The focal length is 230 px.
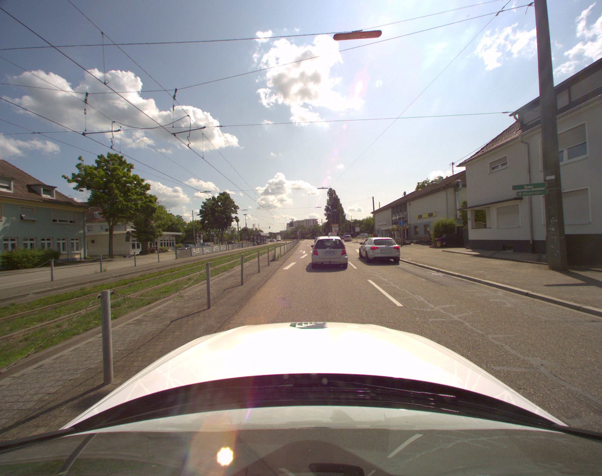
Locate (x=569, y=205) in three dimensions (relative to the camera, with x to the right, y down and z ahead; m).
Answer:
(12.74, -1.46, 10.86)

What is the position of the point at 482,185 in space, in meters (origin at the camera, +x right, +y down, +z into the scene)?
(12.65, -3.63, 16.07)

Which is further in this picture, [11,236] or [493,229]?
[11,236]

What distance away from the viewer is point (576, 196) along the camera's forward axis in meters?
10.5

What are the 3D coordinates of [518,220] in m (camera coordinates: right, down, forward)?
(12.80, -0.93, 13.54)

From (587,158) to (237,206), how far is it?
5782 cm

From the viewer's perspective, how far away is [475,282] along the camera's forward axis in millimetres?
7026

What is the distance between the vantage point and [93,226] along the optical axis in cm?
4581

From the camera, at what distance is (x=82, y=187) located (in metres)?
25.4

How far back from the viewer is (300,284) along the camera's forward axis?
7.27 meters

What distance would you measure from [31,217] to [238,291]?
97.3 feet

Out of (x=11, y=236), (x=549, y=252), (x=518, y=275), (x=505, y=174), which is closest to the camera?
(x=518, y=275)

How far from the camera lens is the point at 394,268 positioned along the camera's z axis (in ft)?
34.7

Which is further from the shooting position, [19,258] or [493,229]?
[19,258]

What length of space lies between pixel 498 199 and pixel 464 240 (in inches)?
274

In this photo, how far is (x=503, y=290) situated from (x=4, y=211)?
35.3 m

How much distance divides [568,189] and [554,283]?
27.2 feet

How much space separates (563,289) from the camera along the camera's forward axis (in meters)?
5.50

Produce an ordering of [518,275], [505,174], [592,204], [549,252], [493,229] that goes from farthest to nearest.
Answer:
[493,229]
[505,174]
[592,204]
[549,252]
[518,275]

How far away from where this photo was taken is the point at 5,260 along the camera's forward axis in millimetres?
18076

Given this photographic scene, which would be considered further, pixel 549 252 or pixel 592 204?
pixel 592 204

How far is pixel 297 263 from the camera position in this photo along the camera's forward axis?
43.8 ft

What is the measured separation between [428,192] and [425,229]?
17.3 feet
